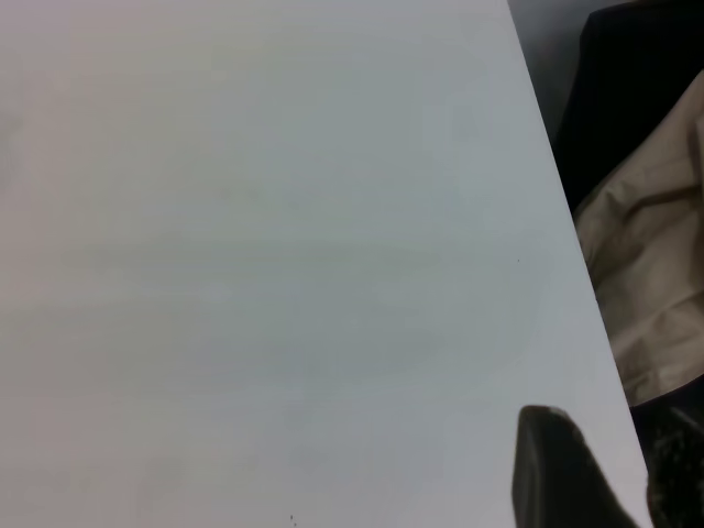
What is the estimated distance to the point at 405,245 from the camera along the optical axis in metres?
0.53

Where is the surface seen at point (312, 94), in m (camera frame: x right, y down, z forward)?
(-0.029, -0.157, 0.599)

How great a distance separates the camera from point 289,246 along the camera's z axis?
51.8 cm

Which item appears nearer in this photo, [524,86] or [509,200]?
[509,200]

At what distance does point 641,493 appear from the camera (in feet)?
1.51

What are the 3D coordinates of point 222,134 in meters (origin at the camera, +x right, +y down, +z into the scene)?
(-0.103, -0.114, 0.564)

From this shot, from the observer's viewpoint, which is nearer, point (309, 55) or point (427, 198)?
point (427, 198)

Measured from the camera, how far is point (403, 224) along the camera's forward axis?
541mm

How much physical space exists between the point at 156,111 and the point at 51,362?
231mm

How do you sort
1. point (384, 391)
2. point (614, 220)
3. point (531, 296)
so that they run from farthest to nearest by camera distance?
point (614, 220) > point (531, 296) > point (384, 391)

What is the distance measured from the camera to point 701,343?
0.65 m

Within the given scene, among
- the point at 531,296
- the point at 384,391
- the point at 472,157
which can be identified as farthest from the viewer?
the point at 472,157

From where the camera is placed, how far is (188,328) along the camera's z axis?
47.4 cm

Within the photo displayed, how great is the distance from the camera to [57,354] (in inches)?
17.85

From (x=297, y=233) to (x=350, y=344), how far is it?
10.1 cm

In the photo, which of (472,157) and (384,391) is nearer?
(384,391)

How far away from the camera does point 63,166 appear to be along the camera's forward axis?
52.8 centimetres

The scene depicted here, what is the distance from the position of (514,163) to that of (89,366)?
0.38 meters

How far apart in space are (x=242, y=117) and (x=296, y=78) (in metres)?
0.07

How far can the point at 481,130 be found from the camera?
60.2 cm

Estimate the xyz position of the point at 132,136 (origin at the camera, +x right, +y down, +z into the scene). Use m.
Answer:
(-0.175, -0.109, 0.551)

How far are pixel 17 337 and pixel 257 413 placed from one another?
171 mm

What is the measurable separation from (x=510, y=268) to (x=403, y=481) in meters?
0.19
